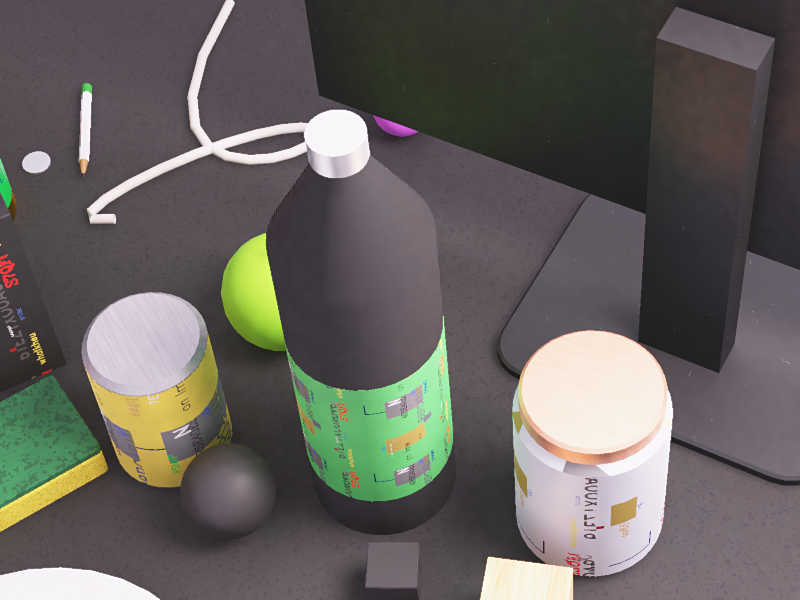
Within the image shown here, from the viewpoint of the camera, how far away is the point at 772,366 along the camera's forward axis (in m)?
1.139

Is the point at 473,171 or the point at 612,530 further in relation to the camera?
the point at 473,171

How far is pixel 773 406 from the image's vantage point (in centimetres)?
112.1

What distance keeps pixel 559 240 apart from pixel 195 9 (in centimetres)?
36.0

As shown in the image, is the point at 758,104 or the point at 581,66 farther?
the point at 581,66

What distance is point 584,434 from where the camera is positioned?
38.14 inches

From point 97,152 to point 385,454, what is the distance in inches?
15.52

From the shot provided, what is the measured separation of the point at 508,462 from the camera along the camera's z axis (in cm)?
112.2

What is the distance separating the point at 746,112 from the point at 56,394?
1.529 ft

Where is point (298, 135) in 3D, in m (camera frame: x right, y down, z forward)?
(-0.072, -0.117, 1.297)

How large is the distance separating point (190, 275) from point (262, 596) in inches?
9.85

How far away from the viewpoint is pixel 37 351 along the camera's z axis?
3.826 feet

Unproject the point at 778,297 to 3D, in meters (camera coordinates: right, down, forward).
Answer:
(0.243, -0.002, 1.170)

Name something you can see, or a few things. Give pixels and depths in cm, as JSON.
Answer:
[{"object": "can", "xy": [156, 385], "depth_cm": 104.1}, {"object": "cube", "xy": [393, 571], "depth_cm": 104.8}]

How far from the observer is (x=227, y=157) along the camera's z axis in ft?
4.203

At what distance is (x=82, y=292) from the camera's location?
4.018 feet

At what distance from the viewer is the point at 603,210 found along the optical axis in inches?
48.16

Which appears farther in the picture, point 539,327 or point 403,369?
point 539,327
